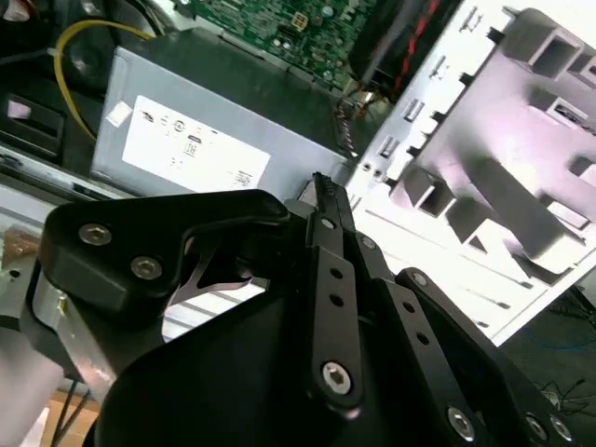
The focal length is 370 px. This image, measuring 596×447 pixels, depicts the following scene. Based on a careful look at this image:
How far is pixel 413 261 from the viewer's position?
1.452 feet

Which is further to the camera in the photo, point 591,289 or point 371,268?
point 591,289

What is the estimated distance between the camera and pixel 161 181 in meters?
0.224

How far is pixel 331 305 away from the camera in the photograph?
0.273 ft

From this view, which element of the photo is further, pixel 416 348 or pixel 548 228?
pixel 548 228

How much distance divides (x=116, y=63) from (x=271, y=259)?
14.8 centimetres

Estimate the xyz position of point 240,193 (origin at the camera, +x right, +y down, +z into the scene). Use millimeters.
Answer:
(-18, -9, 117)

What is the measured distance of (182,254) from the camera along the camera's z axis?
0.275ft

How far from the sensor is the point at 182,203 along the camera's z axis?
3.90 inches

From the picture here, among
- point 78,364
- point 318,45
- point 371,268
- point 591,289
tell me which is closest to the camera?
point 78,364

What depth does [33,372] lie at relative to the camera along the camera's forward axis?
0.388 m

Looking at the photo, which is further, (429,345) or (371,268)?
(371,268)

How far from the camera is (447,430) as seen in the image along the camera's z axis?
2.46 inches

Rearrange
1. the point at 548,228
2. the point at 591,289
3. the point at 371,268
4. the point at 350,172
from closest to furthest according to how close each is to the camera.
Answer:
the point at 371,268
the point at 350,172
the point at 548,228
the point at 591,289

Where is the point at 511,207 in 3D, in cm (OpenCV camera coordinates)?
(18.2, -1.1, 31.1)

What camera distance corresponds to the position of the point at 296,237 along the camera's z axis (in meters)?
0.118

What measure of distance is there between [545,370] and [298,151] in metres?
2.184

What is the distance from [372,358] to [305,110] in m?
0.203

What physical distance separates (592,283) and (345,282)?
162.0cm

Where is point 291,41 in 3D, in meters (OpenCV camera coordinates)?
(-0.005, -0.151, 0.309)

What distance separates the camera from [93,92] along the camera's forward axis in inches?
13.59

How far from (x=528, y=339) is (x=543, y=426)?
1982mm

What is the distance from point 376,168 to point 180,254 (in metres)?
0.141
